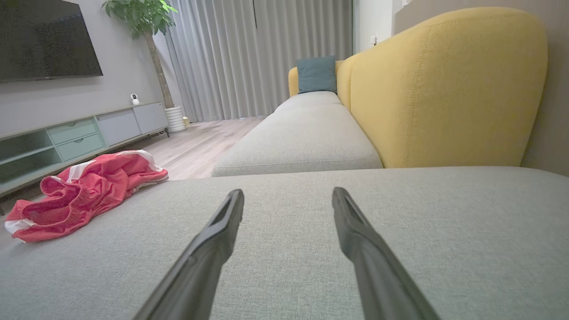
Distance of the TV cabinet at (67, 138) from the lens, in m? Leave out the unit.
1.83
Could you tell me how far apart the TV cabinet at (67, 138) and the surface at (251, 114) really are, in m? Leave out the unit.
2.56
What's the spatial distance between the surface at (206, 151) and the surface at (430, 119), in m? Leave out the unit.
2.02
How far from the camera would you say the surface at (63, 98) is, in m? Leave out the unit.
2.08
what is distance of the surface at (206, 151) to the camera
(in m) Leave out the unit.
2.18
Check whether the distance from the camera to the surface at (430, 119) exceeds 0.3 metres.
yes
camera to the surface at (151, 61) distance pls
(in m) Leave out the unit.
3.21
